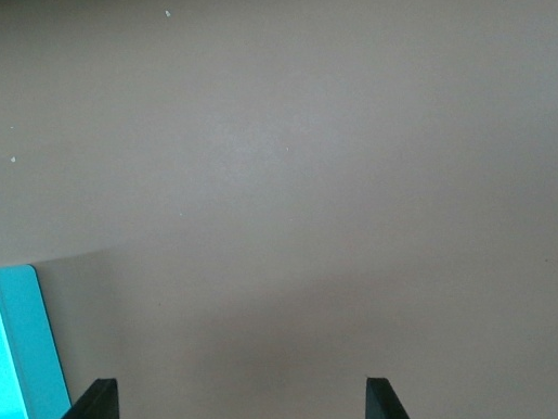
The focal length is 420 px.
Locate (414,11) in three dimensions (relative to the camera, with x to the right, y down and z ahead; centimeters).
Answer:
(17.4, -25.4, 55.2)

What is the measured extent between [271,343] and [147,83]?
1.251 feet

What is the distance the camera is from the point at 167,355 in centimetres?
55.7

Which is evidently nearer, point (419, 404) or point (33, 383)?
point (33, 383)

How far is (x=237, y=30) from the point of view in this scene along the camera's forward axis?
551 millimetres

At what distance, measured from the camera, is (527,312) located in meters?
0.559

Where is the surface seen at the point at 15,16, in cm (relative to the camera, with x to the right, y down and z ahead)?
(-34.5, -25.2, 54.8)

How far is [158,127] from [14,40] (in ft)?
0.727

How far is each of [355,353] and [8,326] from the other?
0.429m

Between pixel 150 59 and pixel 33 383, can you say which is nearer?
pixel 33 383

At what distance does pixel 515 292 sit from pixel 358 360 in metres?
0.228

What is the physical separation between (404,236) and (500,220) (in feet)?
0.418

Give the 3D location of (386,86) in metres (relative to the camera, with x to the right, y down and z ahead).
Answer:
(0.139, -0.159, 0.553)

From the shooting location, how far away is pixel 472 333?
1.834 feet

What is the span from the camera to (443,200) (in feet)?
1.825

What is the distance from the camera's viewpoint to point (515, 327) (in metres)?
0.559

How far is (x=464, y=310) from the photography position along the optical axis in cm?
55.8

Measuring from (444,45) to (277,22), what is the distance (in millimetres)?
218

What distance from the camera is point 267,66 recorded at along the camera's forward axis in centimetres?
55.2

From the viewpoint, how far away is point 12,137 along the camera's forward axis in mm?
551
